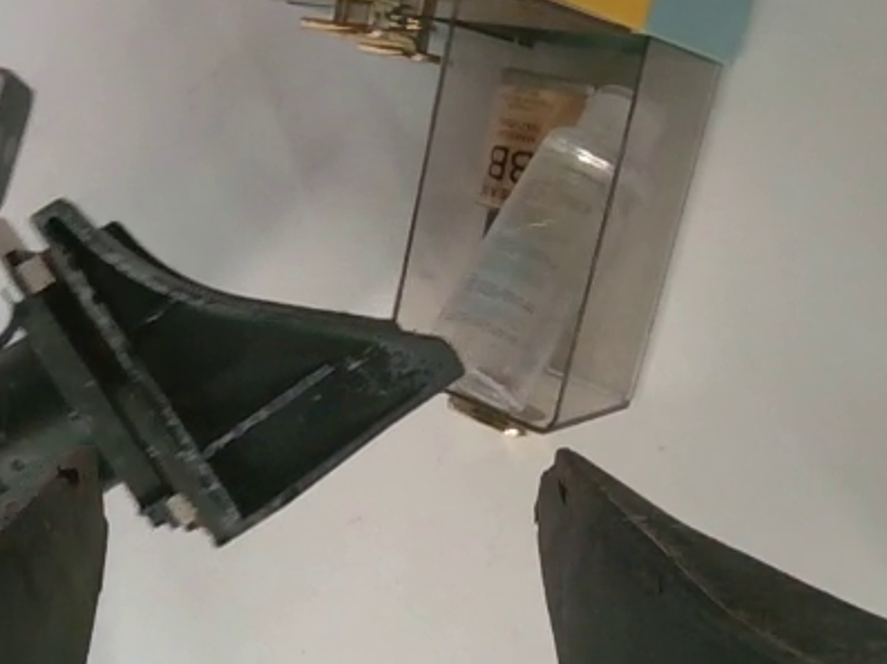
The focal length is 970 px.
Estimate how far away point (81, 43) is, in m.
0.601
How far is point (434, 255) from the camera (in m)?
0.430
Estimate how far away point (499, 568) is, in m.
0.423
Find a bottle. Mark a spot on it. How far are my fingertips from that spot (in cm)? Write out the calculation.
Where the fingertips would meet: at (321, 465), depth ≈ 14.9 cm
Bottle: at (510, 311), depth ≈ 36.1 cm
Ahead = object depth − fingertip depth = 36.1 − 14.9 = 21.2 cm
Right of the fingertips ≈ 6.8 cm
Down from the fingertips ≈ -3.3 cm
Total distance = √(ahead² + right² + down²) = √(21.2² + 6.8² + (-3.3)²) = 22.5 cm
